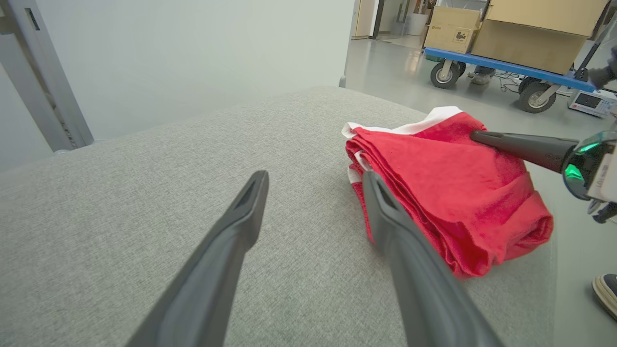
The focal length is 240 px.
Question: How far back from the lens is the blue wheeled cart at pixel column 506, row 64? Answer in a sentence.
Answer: The blue wheeled cart at pixel column 506, row 64 sits 146.7 centimetres from the camera.

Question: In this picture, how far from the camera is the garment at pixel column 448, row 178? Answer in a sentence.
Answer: Looking through the camera, the garment at pixel column 448, row 178 is about 20.5 centimetres away.

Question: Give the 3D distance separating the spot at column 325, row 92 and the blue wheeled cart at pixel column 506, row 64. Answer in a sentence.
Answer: The distance separating the spot at column 325, row 92 and the blue wheeled cart at pixel column 506, row 64 is roughly 163.2 centimetres.

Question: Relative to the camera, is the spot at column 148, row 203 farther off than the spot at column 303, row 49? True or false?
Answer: false

